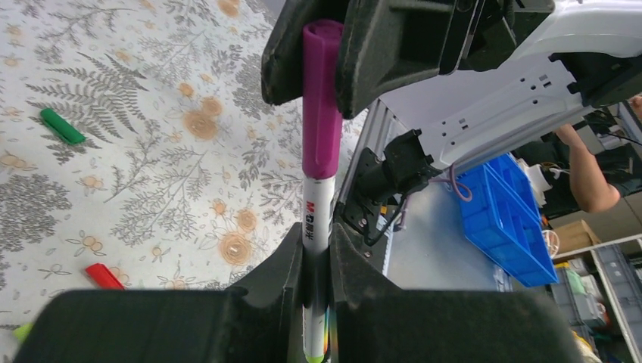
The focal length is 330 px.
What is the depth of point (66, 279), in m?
0.27
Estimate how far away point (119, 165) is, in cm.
34.1
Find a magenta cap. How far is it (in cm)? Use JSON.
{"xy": [322, 32], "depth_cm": 7.5}
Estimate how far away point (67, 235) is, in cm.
28.5
